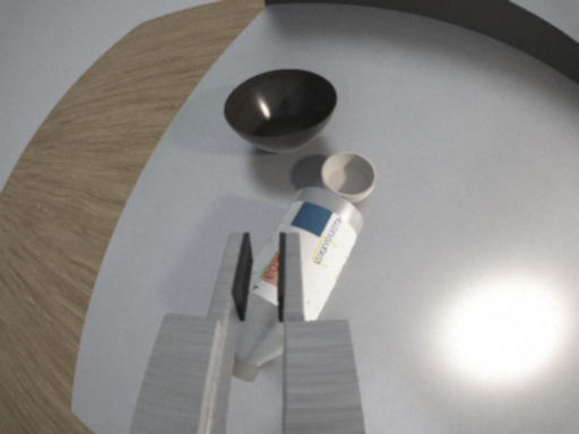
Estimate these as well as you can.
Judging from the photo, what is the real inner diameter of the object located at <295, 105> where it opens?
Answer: 13 cm
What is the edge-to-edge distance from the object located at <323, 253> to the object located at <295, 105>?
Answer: 5 cm
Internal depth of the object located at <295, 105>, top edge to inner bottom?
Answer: 6 cm
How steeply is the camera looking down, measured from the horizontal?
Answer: 64°
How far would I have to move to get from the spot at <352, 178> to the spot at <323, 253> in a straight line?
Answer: 12 cm
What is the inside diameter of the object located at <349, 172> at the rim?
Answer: 5 cm
